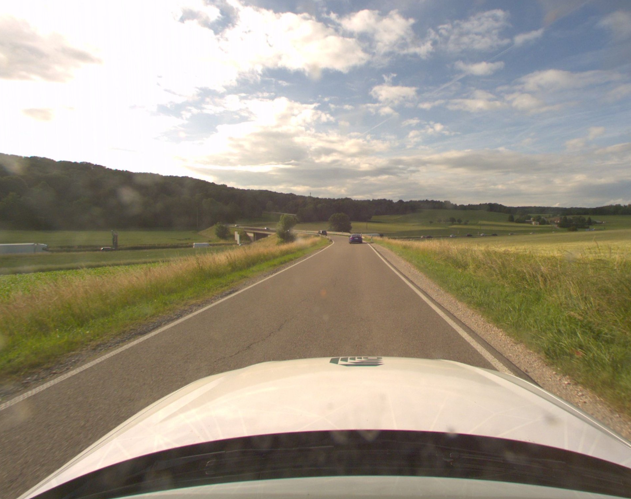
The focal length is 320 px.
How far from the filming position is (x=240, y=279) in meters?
12.0

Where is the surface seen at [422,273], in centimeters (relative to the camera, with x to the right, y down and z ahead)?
(434, 95, 1250)

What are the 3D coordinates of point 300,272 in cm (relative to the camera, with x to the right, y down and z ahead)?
(-55, 96, 1384)

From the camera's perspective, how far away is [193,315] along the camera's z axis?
6728 millimetres

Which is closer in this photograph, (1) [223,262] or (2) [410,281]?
(2) [410,281]

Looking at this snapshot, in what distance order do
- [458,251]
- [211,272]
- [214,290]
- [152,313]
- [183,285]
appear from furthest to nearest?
[458,251] > [211,272] > [183,285] > [214,290] > [152,313]

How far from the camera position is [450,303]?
694 centimetres

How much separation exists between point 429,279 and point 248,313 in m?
6.64

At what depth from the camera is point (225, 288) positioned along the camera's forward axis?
1015cm

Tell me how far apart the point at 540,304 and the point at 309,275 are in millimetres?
8047

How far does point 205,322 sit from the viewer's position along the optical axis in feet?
19.9

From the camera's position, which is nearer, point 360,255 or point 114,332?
point 114,332

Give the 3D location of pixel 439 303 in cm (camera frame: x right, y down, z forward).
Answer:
(277, 118, 687)

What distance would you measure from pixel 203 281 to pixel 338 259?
10.5 m

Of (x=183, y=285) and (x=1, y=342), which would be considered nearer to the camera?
(x=1, y=342)

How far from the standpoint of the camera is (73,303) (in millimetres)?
6961

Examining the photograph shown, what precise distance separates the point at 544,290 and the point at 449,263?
332 inches

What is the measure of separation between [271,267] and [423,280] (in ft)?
25.6

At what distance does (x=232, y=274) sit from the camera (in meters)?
13.2

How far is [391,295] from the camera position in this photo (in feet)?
26.0

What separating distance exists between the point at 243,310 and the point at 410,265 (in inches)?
426

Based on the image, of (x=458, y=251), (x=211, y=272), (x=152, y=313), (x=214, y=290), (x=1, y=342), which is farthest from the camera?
(x=458, y=251)

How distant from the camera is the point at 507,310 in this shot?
5528 millimetres
